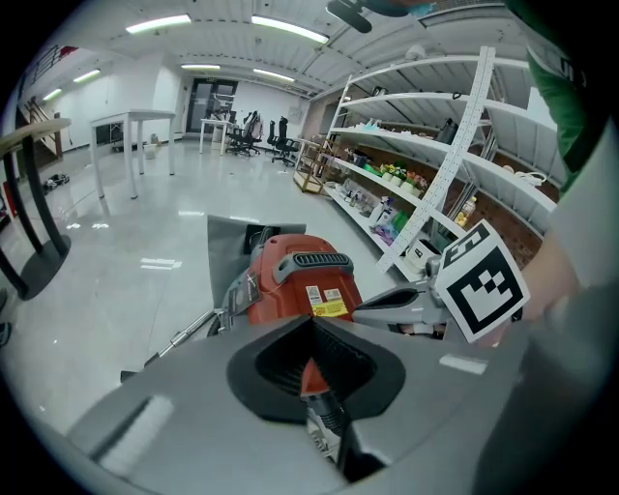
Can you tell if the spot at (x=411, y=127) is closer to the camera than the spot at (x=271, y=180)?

Yes

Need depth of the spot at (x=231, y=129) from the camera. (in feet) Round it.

11 ft.

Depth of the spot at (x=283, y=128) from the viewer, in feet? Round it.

The spot at (x=283, y=128) sits about 10 ft away.

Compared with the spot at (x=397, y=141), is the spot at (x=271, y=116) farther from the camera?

Yes

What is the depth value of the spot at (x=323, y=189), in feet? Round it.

Depth: 7 ft.

